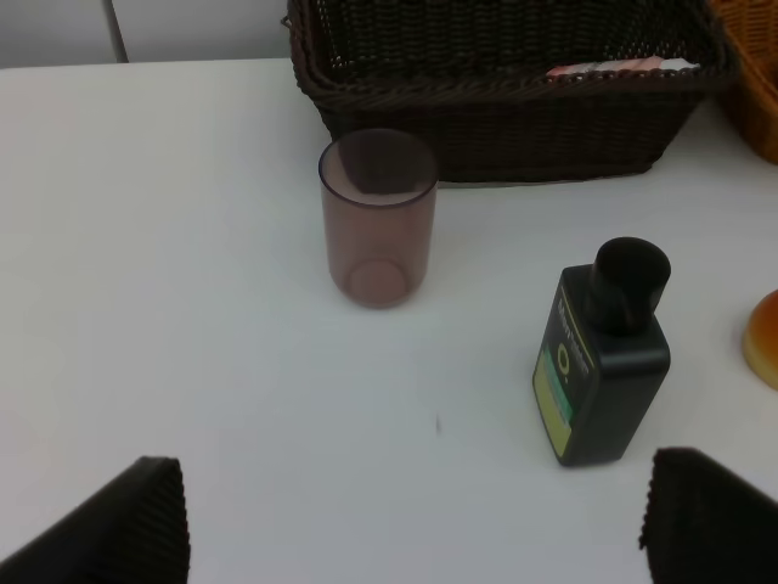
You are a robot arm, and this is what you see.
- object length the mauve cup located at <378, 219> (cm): 11.0
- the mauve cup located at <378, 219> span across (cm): 6.4
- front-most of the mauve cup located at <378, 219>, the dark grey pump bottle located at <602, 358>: dark grey pump bottle
